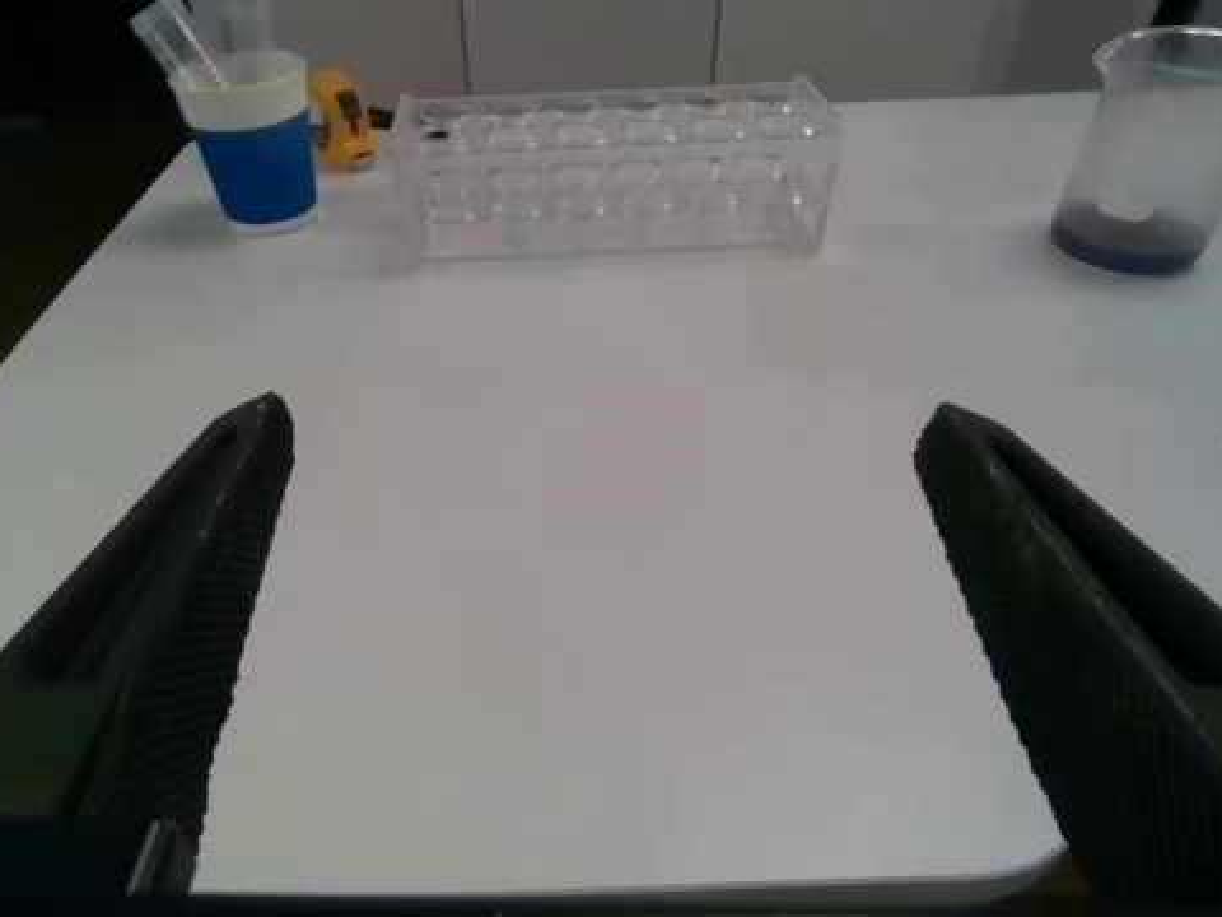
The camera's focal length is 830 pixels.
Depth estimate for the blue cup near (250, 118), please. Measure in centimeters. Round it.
Around 46 centimeters.

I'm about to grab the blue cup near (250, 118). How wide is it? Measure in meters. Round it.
Around 0.06 meters.

